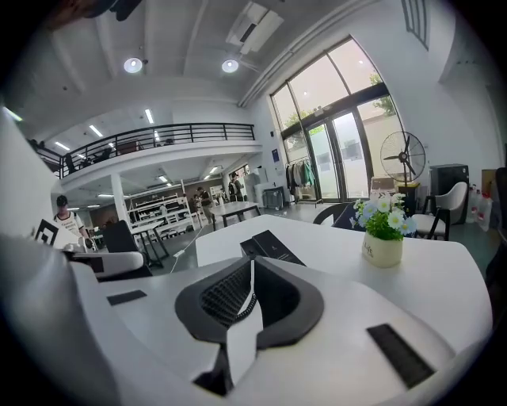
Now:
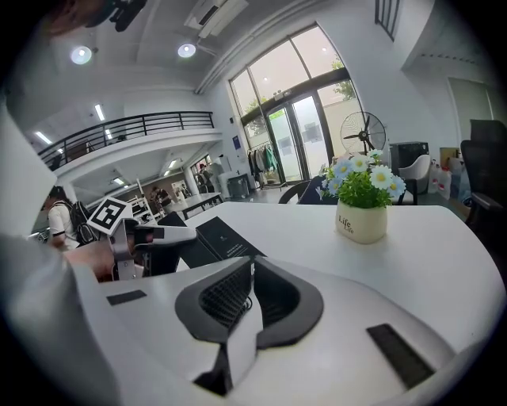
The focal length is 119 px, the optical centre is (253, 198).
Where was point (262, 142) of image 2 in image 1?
[301, 157]
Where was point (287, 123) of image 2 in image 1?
[326, 139]
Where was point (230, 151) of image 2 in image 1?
[269, 163]
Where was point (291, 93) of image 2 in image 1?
[331, 109]
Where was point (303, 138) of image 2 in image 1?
[342, 155]
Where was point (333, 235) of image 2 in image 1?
[359, 257]
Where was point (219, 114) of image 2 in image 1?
[260, 127]
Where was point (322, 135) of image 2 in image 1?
[362, 152]
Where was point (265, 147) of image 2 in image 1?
[304, 161]
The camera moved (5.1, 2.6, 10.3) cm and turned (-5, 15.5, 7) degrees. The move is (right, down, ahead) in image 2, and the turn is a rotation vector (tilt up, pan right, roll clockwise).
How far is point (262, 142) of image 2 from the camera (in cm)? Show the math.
Same point in image 1: (301, 157)
Lens distortion: small
With the camera's turn undone = (301, 157) rotated by (5, -15.5, -7) degrees = (262, 144)
Shift in y = 144 − 142 = 2 px, too small to triangulate
Depth ≈ 373.7 cm
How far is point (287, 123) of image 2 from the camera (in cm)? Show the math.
Same point in image 1: (326, 139)
Lens distortion: too large to triangulate
Depth ≈ 303.2 cm
